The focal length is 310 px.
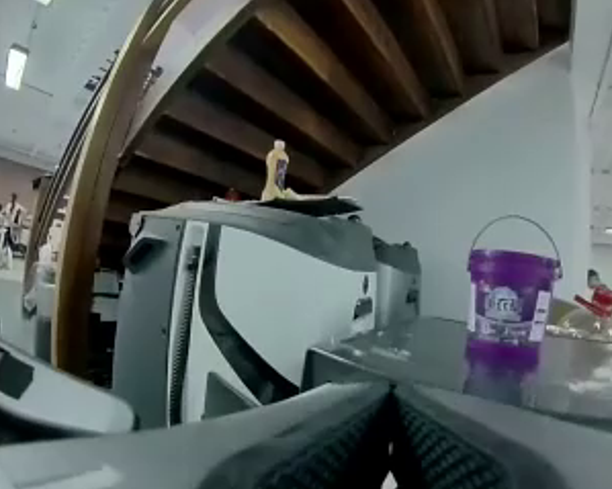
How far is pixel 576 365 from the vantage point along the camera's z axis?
34.0 centimetres

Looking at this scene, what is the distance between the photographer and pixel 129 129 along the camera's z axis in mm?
1372

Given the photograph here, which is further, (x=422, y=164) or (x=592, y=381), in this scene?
(x=422, y=164)

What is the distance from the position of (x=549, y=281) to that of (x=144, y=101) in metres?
1.630

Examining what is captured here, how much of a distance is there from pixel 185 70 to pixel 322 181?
3.852ft

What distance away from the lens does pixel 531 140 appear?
137.6 centimetres

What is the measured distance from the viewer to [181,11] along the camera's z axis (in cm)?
124.9

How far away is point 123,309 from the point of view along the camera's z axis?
85.0 centimetres

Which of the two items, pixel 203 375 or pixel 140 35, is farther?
pixel 140 35

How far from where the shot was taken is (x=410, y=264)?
4.542 feet

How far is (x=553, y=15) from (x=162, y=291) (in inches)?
88.76

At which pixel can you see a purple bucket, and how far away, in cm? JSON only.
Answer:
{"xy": [514, 295], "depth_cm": 40.3}

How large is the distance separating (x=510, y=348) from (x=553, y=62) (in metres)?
1.944

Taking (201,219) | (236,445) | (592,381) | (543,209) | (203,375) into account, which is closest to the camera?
(236,445)

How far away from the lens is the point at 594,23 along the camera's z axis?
90.1 cm

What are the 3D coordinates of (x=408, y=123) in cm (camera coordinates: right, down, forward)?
(62.2, -77.5, 180.1)

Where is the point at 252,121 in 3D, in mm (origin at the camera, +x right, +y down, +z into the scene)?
(-293, -628, 1579)

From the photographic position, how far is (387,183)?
1.871m
